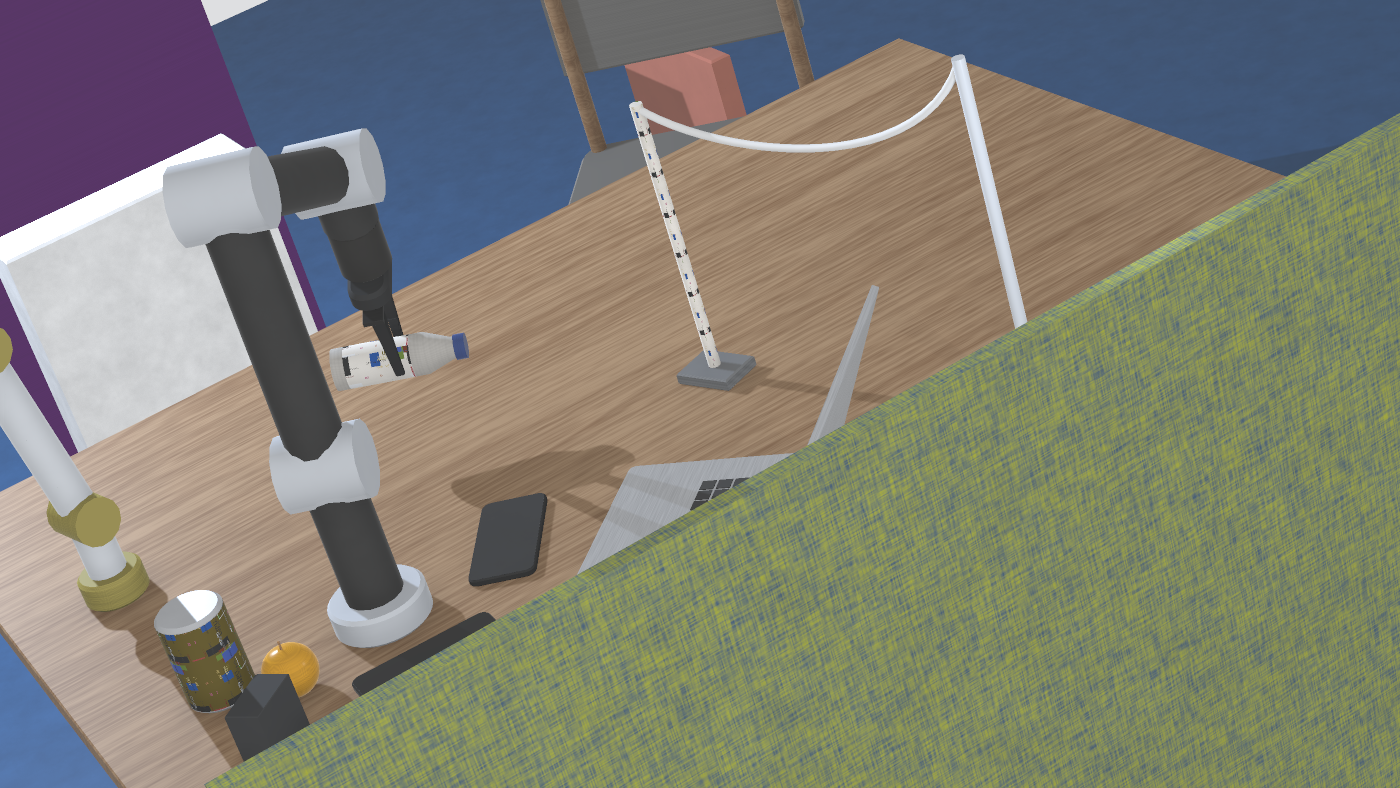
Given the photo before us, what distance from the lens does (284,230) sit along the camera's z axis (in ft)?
15.484

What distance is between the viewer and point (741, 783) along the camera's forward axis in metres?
2.308

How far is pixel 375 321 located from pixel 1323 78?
2.743 m

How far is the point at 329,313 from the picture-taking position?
5.446 meters

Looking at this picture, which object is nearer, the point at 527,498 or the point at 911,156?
the point at 527,498

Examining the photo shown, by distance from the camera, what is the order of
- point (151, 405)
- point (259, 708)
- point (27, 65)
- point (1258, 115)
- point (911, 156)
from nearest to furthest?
point (259, 708) → point (911, 156) → point (151, 405) → point (27, 65) → point (1258, 115)

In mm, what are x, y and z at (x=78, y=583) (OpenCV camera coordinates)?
(-700, 214, 3021)

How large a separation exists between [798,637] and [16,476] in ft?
10.573

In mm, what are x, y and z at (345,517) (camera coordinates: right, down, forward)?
(-363, 127, 2749)

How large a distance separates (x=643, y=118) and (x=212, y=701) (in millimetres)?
781

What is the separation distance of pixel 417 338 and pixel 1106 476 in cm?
97.8

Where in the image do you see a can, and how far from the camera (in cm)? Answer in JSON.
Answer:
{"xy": [204, 650], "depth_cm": 273.7}

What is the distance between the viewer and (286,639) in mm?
2865

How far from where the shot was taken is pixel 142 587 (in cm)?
302.2

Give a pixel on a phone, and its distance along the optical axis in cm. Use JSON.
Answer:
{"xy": [508, 540], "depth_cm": 290.2}

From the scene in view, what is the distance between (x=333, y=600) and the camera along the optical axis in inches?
111.77

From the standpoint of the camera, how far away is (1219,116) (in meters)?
5.146

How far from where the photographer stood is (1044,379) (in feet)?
7.676
